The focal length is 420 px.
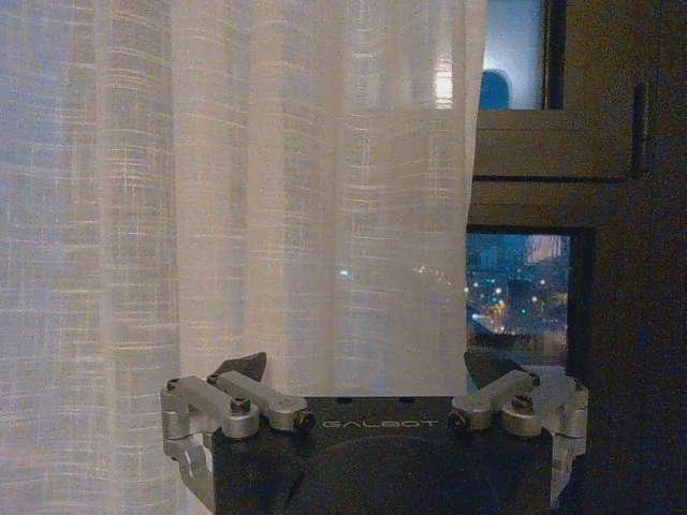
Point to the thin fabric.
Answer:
[269, 193]

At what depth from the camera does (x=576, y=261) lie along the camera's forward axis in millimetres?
388
